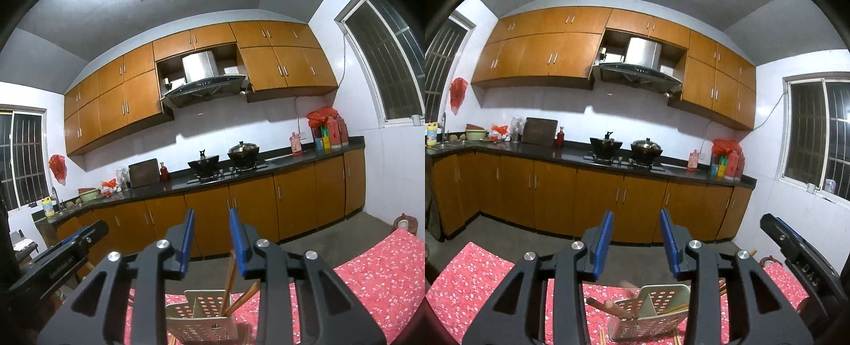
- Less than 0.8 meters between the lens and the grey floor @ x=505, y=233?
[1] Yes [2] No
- [2]
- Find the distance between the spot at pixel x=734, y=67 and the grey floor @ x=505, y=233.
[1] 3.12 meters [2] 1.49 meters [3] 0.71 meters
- [1]
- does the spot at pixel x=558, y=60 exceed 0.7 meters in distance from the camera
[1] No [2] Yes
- [2]
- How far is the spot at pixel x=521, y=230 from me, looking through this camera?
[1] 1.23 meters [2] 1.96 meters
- [1]
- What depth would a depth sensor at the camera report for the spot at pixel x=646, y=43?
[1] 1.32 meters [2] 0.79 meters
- [1]
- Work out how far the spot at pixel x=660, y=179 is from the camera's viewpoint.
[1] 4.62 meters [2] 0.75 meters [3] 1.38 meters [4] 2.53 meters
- [3]
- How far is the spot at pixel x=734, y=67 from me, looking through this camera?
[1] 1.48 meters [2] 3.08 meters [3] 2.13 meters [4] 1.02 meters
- [1]
